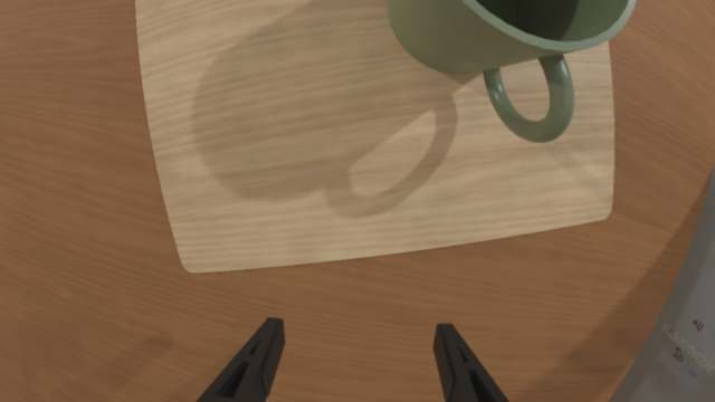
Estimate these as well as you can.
Question: What is the projected distance from the fingertips to the mug along the approach direction?
Answer: 0.011 meters

Question: What forward advance puts the fingertips level with the point at (172, 325)?
Answer: 0.106 meters

Question: Need the vertical delta between the gripper's pointing axis and the mug in end-effector coordinates.
Answer: 0.100 meters up

Question: How far does the point at (345, 32) sit from the gripper fingertips?
Answer: 0.163 meters

Question: In this picture, the mug is left of the gripper or right?
Answer: right

Question: Along the approach axis only, how far from the fingertips to the point at (412, 266)?
Answer: 0.111 meters

Question: Tell me the horizontal and vertical moves to align the end effector with the point at (172, 325).
Answer: 0.154 meters left; 0.088 meters down

Question: How far must I translate sideways so my jaws align with the point at (412, 266)?
Answer: 0.033 meters right

